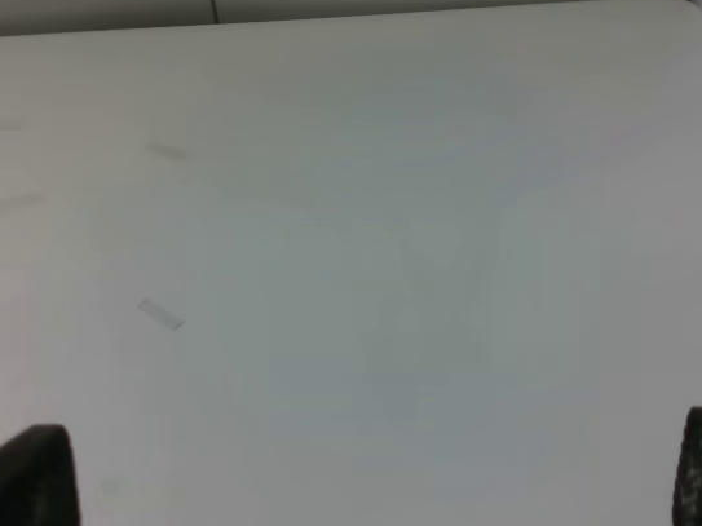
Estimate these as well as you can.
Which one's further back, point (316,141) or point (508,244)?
point (316,141)
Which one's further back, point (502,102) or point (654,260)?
point (502,102)
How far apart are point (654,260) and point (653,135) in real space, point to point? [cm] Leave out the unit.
11.8
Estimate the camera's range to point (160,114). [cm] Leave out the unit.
59.2
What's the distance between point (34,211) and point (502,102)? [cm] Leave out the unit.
33.9
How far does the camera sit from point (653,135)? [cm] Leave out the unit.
54.5
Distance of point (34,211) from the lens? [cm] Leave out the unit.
53.0
